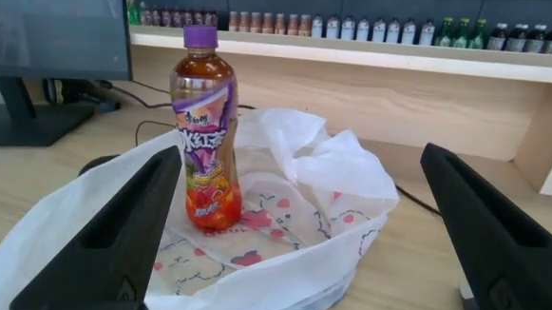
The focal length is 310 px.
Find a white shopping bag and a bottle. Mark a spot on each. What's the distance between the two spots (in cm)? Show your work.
White shopping bag: pixel (264, 271), depth ~ 23.9 cm
Bottle: pixel (202, 77), depth ~ 27.2 cm
Difference in the image plane ~ 17.0 cm
Depth difference = 27.2 - 23.9 = 3.3 cm
Total distance = sqrt(difference in the image plane**2 + depth difference**2) = sqrt(17.0**2 + 3.3**2) = 17.3 cm
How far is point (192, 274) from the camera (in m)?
0.314
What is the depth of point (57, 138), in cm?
56.8
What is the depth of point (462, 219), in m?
0.097
